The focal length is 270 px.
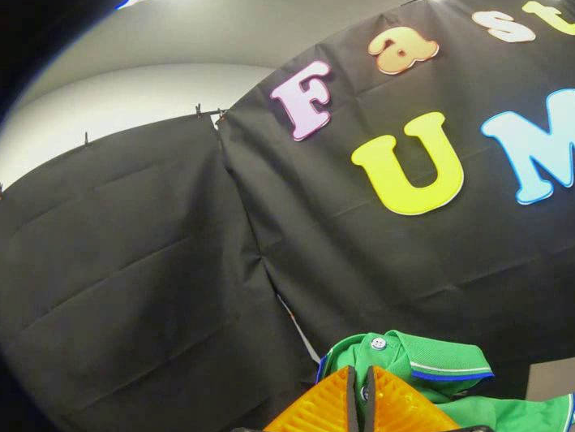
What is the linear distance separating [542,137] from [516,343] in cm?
74.6

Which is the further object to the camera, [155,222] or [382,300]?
[155,222]

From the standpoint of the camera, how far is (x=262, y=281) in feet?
3.06

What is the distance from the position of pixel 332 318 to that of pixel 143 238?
74.7 cm

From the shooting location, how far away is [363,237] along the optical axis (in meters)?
0.82

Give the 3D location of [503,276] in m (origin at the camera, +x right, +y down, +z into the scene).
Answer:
(0.608, 0.183, 0.556)

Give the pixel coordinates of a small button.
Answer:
(378, 343)

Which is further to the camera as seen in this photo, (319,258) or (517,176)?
(319,258)

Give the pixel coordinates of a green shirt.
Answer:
(505, 429)

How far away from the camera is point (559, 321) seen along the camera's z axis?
0.41m

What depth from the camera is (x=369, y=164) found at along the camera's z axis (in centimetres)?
80.6

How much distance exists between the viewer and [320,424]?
2.76 inches

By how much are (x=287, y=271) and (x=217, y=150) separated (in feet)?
2.25

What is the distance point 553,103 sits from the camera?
1.219 ft

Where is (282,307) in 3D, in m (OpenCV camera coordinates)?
(-0.030, 0.372, 0.913)

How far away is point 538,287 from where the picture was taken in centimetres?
47.3

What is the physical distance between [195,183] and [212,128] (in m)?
0.36

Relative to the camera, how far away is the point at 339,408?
0.08 metres

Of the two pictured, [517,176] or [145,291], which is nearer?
[517,176]
